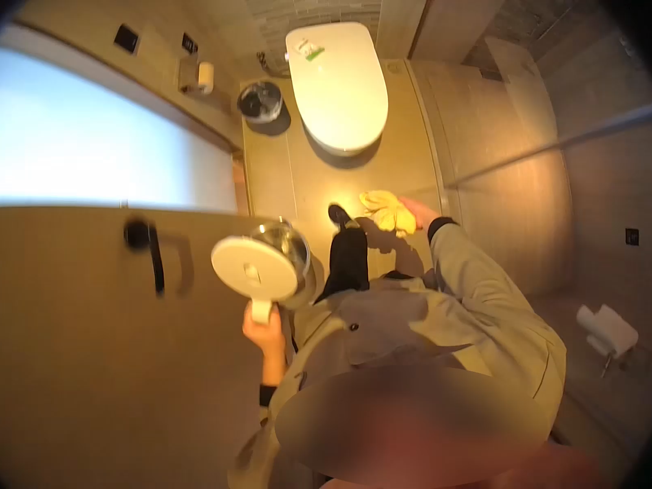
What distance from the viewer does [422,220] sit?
57.1 centimetres

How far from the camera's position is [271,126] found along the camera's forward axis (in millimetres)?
1220

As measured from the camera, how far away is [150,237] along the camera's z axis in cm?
34.5

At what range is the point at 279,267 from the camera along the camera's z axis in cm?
32.6

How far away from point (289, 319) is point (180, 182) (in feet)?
1.992

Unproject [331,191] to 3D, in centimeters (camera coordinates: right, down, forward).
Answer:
(2.8, -28.1, 130.3)

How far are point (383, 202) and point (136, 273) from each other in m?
0.597

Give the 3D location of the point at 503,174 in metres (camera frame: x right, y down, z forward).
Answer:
(1.045, -0.421, 1.158)

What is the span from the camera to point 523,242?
1183 mm

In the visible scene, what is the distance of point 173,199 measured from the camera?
74.5cm

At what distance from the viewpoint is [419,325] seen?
254mm

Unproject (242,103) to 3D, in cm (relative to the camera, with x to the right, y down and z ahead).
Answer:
(-39.3, -69.3, 103.2)

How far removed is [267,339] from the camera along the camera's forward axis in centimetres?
39.9

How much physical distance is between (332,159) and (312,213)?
0.310 meters

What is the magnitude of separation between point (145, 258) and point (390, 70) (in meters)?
1.542

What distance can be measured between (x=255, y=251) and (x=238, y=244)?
24mm

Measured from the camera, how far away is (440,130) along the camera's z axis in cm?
119.4
